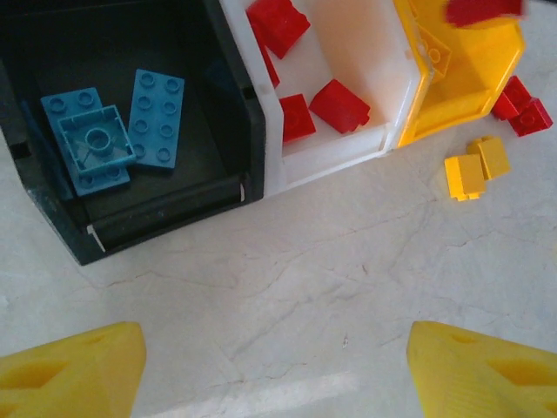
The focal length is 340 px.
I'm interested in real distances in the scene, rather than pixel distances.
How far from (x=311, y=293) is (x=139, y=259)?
0.13m

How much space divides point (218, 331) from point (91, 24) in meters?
0.23

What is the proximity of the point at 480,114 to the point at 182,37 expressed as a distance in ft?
0.88

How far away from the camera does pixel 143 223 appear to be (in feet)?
0.66

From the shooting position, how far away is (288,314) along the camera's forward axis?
0.867 ft

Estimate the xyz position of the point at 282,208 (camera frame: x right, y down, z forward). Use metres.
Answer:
(0.007, -0.001, 0.273)

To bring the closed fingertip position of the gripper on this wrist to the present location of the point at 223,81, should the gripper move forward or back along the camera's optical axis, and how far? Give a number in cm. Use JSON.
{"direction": "forward", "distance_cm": 10.9}

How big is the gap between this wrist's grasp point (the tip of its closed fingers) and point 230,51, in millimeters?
157

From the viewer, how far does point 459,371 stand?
69 mm

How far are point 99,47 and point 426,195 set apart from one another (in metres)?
0.30

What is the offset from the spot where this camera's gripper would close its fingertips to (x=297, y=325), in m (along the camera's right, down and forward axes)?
(0.018, 0.054, 0.173)

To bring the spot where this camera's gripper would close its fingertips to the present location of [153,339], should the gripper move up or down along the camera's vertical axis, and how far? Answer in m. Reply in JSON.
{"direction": "down", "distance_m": 0.052}

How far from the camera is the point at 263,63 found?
7.61 inches

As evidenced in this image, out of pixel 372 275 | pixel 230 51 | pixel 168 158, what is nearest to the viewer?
pixel 230 51

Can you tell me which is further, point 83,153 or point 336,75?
point 336,75

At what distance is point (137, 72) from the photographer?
0.23 meters

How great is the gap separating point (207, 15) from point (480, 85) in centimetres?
25.6

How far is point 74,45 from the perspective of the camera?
0.23 m

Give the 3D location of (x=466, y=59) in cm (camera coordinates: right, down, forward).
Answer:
(17.9, -13.9, 31.3)

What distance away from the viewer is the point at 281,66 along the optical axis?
28.1 centimetres

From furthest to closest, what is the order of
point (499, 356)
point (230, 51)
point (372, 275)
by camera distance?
point (372, 275) > point (230, 51) > point (499, 356)

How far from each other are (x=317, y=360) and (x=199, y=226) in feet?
0.46

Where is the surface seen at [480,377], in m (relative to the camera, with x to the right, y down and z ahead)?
(0.038, 0.031, 0.062)

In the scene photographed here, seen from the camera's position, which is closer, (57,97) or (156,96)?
(57,97)

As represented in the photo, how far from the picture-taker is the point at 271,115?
0.630 feet

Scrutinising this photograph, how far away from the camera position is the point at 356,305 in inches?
11.24

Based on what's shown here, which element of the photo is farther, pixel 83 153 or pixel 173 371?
pixel 173 371
